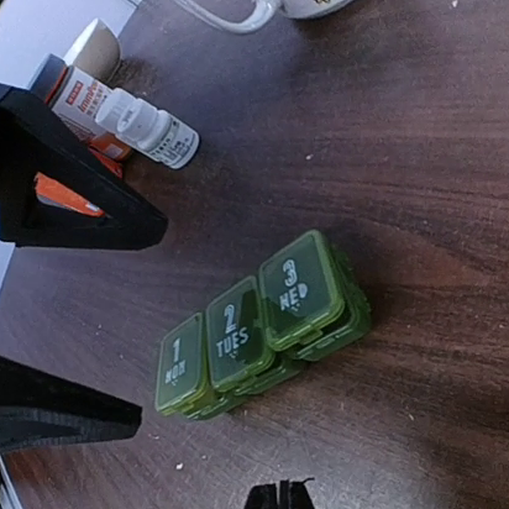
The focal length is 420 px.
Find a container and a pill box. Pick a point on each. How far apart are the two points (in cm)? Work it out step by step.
Container: pixel (184, 392), depth ~ 14.6 cm
Pill box: pixel (313, 300), depth ~ 12.7 cm
Gap in the image plane ~ 5.6 cm
Depth gap = 14.6 - 12.7 = 1.9 cm
Distance = sqrt(gap in the image plane**2 + depth gap**2) = sqrt(5.6**2 + 1.9**2) = 5.9 cm
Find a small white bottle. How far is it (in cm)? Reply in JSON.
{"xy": [140, 124], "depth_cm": 23.6}
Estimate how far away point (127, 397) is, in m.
0.229
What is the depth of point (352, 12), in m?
0.214
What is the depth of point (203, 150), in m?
0.261
